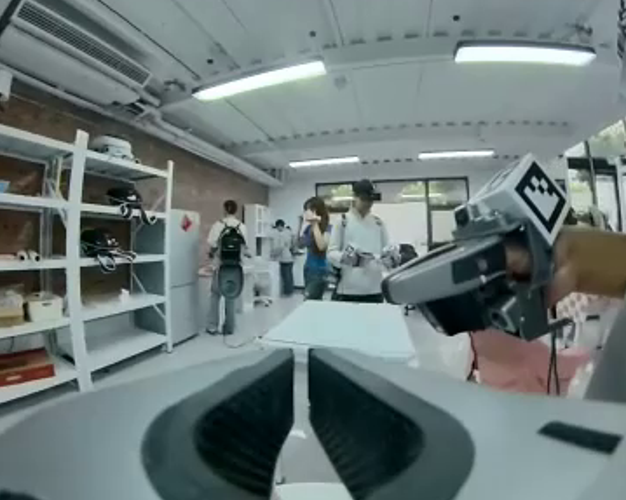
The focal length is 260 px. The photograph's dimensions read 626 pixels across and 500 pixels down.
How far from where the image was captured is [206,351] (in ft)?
8.16

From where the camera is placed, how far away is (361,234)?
1863mm

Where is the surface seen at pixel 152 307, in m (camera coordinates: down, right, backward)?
(0.605, -1.585, -2.355)

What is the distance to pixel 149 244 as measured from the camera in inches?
91.60

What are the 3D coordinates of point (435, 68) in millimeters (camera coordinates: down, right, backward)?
(-1714, 1206, -2066)

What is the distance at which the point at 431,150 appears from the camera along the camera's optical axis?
12.206 feet

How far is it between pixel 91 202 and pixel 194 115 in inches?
65.41

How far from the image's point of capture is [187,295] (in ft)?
8.72

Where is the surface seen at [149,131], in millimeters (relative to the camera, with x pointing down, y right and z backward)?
(-1290, -1817, -2418)

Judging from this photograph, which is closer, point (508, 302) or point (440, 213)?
point (508, 302)

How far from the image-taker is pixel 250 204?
491.6 cm

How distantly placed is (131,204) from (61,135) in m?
0.95

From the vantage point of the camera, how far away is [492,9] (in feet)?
4.00

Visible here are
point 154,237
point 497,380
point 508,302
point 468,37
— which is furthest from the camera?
point 154,237

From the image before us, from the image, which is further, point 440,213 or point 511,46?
point 440,213

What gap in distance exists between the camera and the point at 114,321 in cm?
221.8

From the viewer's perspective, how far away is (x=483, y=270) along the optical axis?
193 mm

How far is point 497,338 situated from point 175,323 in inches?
105.11

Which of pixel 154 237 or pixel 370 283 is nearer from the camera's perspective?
pixel 370 283

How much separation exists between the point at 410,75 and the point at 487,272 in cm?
280.7

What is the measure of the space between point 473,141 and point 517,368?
13.116 ft

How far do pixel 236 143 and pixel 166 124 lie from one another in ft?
5.33

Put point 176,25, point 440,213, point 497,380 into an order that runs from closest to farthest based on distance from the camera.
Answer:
1. point 497,380
2. point 176,25
3. point 440,213
